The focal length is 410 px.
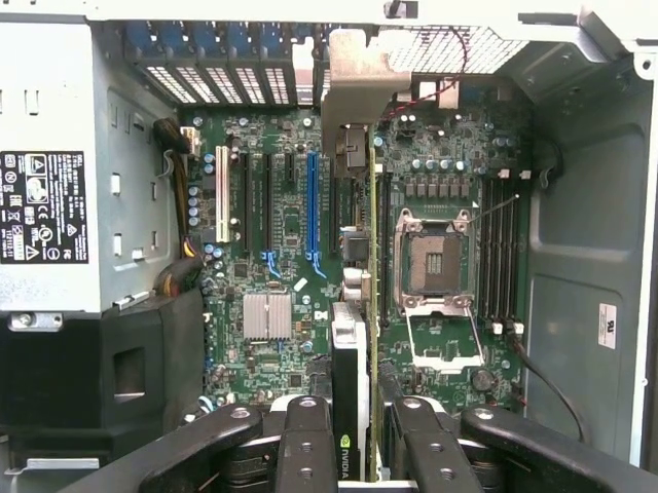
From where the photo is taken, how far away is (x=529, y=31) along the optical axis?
0.241 meters

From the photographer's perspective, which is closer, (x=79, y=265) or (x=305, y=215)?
(x=79, y=265)

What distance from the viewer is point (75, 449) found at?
248 mm

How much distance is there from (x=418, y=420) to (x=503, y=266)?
0.324 meters

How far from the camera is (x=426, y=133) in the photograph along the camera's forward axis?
37.7 centimetres

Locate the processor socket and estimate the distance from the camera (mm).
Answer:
[432,263], 383 mm

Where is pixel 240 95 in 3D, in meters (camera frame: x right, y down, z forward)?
(-0.073, -0.130, 0.334)

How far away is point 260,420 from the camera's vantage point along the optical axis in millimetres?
98

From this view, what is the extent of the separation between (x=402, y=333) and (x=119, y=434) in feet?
0.810

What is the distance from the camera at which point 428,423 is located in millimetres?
96

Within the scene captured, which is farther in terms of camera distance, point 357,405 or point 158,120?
point 158,120

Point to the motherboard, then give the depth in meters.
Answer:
[267,267], 0.380 meters

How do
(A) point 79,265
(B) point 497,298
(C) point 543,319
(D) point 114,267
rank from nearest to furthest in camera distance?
(A) point 79,265
(D) point 114,267
(C) point 543,319
(B) point 497,298

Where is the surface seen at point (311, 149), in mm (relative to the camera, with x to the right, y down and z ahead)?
(-16, -95, 375)

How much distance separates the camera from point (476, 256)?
1.267 feet

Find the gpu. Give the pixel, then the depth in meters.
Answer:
(351, 359), 0.125 meters

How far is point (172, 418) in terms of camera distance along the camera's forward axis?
0.944 ft

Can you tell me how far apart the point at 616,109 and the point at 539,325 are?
192 mm

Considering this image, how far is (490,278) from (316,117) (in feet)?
0.738

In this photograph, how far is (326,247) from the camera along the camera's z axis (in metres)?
0.380
